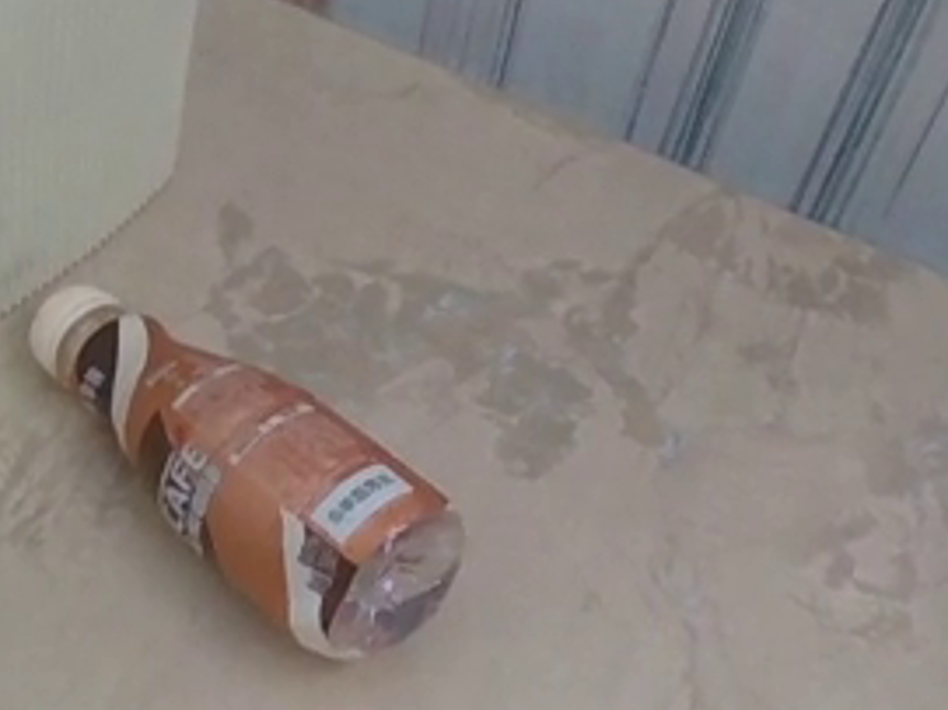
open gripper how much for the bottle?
5.6 cm
